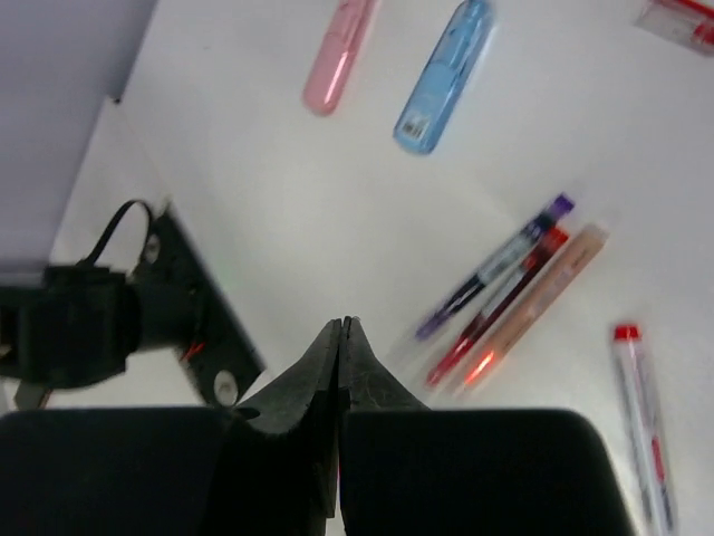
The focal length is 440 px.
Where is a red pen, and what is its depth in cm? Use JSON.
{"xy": [533, 262], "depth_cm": 21.9}
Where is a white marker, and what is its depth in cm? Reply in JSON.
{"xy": [630, 357], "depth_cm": 20.1}
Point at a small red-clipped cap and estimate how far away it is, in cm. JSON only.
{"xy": [626, 332], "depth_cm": 19.9}
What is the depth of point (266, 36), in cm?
34.5
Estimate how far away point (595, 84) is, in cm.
20.7
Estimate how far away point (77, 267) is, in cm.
30.7
